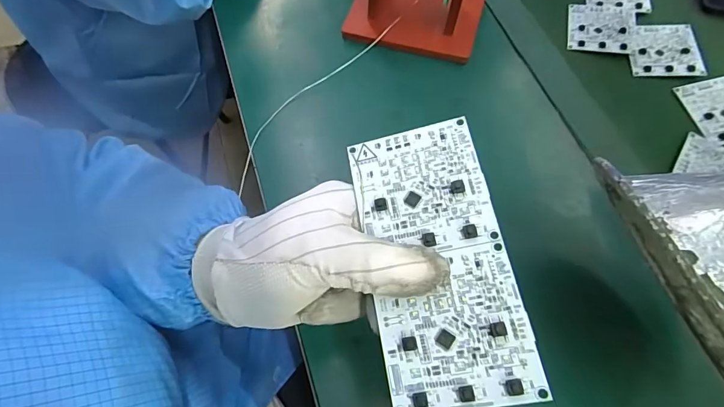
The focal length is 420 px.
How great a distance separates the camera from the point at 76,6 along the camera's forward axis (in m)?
0.535

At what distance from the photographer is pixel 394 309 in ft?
0.677

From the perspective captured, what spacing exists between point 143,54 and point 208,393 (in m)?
0.533

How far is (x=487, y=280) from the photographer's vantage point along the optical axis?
20.3 centimetres

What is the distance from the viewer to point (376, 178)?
0.760 feet

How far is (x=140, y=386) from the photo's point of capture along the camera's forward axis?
0.710 feet

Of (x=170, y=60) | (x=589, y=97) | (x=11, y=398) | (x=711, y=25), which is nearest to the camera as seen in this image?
(x=11, y=398)

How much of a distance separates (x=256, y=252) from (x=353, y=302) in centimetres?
6.0

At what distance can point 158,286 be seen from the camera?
0.244m

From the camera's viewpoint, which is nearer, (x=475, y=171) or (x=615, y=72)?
(x=475, y=171)

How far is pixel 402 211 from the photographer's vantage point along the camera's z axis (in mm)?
222

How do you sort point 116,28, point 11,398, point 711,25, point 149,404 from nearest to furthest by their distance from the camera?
point 11,398 < point 149,404 < point 711,25 < point 116,28

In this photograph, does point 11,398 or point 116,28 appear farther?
point 116,28

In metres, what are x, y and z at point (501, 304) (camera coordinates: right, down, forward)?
(0.064, 0.046, 0.198)

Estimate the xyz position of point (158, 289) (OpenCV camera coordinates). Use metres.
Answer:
(-0.122, 0.051, 0.243)

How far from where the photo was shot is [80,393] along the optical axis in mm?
190

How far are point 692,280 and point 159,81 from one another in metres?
0.735

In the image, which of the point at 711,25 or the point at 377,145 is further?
the point at 711,25

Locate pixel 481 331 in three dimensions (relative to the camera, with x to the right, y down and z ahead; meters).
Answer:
(0.054, 0.058, 0.196)

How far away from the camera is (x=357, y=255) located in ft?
0.650

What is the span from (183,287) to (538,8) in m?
0.485

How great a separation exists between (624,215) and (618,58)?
0.785 feet
